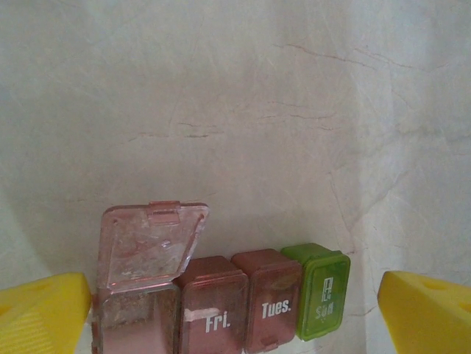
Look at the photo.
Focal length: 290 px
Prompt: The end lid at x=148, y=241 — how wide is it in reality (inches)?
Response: approximately 1.2 in

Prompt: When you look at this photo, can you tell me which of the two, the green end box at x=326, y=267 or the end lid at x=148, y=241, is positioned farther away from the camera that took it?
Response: the green end box

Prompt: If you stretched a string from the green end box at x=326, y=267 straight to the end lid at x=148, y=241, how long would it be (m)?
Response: approximately 0.085 m

